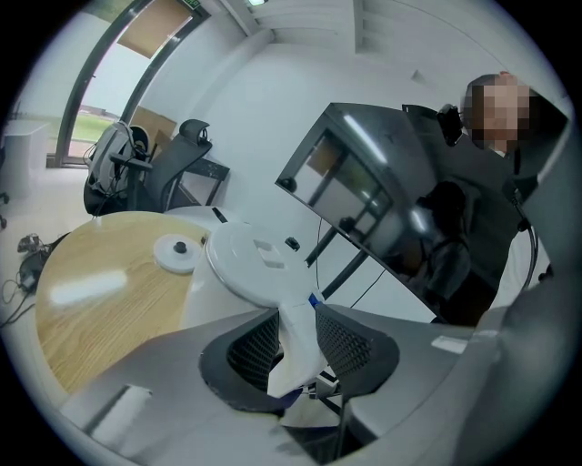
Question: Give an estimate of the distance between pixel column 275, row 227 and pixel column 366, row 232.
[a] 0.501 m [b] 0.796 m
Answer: [b] 0.796 m

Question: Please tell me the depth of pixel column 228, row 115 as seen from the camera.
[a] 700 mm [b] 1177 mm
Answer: [b] 1177 mm

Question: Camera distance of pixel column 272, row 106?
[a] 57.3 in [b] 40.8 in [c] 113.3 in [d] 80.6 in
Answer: [b] 40.8 in

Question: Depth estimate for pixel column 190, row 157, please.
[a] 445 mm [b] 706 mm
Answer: [b] 706 mm

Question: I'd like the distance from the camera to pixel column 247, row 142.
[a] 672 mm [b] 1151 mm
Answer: [b] 1151 mm

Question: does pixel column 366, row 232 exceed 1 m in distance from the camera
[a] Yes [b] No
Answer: [b] No

